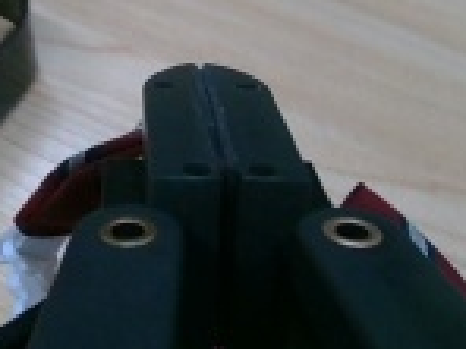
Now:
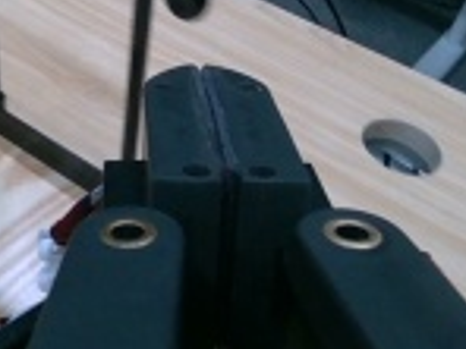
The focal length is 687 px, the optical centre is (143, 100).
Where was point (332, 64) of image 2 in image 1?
out of view
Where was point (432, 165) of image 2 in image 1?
out of view
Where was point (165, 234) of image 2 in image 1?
on the gripper
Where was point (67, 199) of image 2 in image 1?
out of view
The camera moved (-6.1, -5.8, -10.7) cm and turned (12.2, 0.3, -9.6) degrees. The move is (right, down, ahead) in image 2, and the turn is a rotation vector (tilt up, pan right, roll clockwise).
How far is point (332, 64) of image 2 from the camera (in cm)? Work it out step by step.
Same point in image 1: out of view, so can't triangulate
Depth ~ 48.2 cm
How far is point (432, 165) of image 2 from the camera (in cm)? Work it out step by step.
Same point in image 1: out of view, so can't triangulate
Depth ~ 42.4 cm
